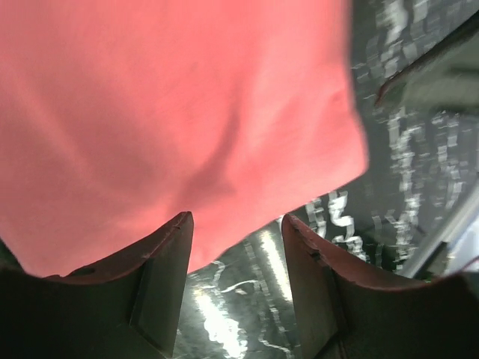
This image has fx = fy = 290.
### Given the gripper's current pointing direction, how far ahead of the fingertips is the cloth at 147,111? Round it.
Roughly 4 centimeters.

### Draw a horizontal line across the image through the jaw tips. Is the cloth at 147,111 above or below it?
In the image, the cloth at 147,111 is above the jaw tips.

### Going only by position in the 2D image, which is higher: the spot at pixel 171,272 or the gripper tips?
The gripper tips are higher in the 2D image.

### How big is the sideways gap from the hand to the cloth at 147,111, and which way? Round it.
5 centimeters to the left to line up with the cloth at 147,111.

